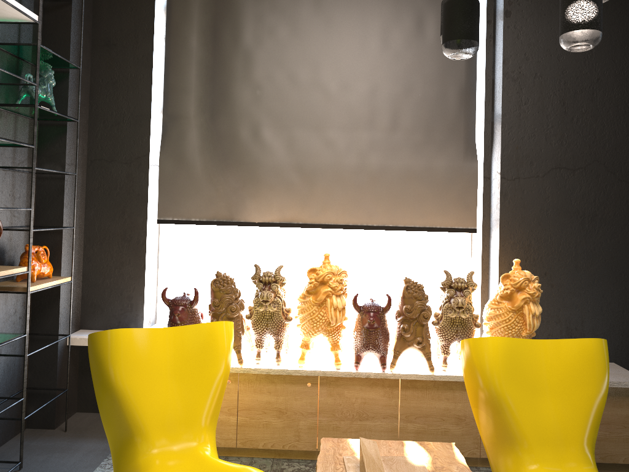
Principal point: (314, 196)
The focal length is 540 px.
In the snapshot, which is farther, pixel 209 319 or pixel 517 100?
pixel 209 319

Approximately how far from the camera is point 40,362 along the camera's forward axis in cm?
343

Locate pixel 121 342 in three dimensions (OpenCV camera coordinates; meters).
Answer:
(-0.81, 0.62, 2.30)

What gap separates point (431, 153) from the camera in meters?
3.69

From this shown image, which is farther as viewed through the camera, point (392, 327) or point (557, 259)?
point (392, 327)

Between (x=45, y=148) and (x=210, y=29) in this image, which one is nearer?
(x=45, y=148)

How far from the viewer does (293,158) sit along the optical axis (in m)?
3.70

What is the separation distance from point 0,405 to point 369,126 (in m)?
2.82

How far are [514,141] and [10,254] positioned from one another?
3152mm

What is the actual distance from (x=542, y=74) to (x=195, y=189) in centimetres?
240

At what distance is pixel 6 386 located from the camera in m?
3.20

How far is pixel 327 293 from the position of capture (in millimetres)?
2966

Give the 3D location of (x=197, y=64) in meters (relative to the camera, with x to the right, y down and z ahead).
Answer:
(-0.81, -0.92, 3.76)

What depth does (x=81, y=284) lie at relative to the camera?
3725 mm

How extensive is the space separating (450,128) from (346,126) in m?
0.71

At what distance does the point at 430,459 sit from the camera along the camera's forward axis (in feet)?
8.08

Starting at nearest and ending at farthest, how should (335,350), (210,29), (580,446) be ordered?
(580,446), (335,350), (210,29)

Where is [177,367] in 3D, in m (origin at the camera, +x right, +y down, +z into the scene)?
(-0.61, 0.76, 2.43)

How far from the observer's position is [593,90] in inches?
136

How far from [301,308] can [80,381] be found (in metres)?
1.79

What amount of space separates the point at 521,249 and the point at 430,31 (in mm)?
1583

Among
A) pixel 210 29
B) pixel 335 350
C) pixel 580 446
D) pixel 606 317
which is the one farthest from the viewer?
pixel 210 29

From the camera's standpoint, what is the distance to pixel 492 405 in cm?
232
